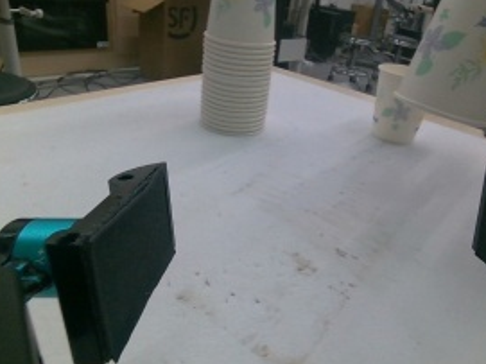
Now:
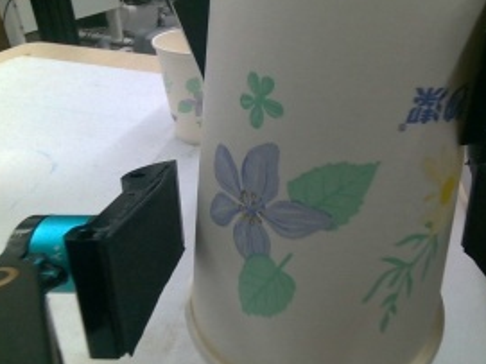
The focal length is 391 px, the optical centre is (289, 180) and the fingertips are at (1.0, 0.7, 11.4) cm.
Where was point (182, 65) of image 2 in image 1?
[393, 82]
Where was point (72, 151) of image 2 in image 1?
[306, 125]
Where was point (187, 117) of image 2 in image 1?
[386, 120]
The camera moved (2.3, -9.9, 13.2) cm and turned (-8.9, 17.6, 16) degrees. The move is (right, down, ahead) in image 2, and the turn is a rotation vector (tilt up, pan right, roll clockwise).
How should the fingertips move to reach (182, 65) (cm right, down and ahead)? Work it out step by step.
Match in image 1: (393, 82)
Lens distortion: small
With the camera's turn undone = (393, 82) rotated by (8.9, -17.6, -16) degrees = (234, 8)
Parallax in y = 8 - 65 = -57 px
Pixels from centre = 8 - 180 = -172 px
Depth = (focal length × move down - pixels from centre × move ahead) / parallax = (391 × (-9.9) - (-172) × 13.2) / (-57) = (-3870.9 - (-2270.4)) / (-57) = -1600.5 / (-57) = 28.1 cm
Right of the camera = (x - centre x) × depth / focal length = (182 - 289) × 28.1 / 391 = -7.7 cm
Down from the camera = (y - centre y) × depth / focal length = (65 - 180) × 28.1 / 391 = -8.3 cm
From the fingertips = (right, down, depth) - fingertips = (-7.7, -8.3, 28.1) - (1.0, 0.7, 11.4) = (-8.7, -9.0, 16.7) cm
Between the fingers? no
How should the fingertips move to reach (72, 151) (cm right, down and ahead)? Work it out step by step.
Match in image 1: (306, 125)
Lens distortion: small
With the camera's turn undone = (306, 125) rotated by (8.9, -17.6, -16) degrees = (157, 73)
Parallax in x = 157 - 72 = 85 px
Pixels from centre = 157 - 289 = -132 px
Depth = (focal length × move right - pixels from centre × move ahead) / parallax = (391 × 2.3 - (-132) × 13.2) / 85 = (899.3 - (-1742.4)) / 85 = 2641.7 / 85 = 31.1 cm
Right of the camera = (x - centre x) × depth / focal length = (72 - 289) × 31.1 / 391 = -17.3 cm
Down from the camera = (y - centre y) × depth / focal length = (151 - 180) × 31.1 / 391 = -2.3 cm
From the fingertips = (right, down, depth) - fingertips = (-17.3, -2.3, 31.1) - (1.0, 0.7, 11.4) = (-18.3, -3.0, 19.7) cm
Between the fingers? no
